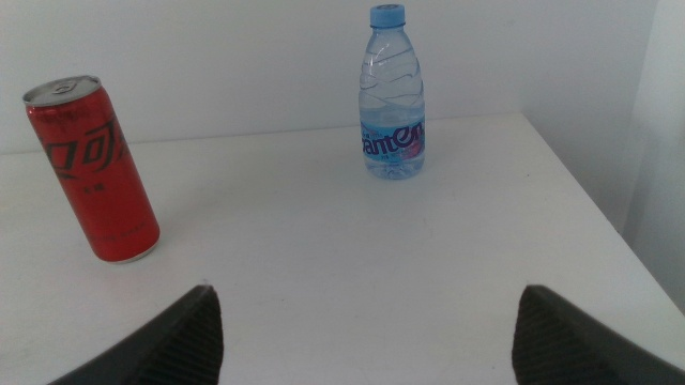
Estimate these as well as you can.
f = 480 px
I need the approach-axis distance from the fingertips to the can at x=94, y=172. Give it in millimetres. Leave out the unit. 248
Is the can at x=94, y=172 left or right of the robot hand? left
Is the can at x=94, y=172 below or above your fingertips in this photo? above
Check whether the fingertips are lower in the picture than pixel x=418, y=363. no
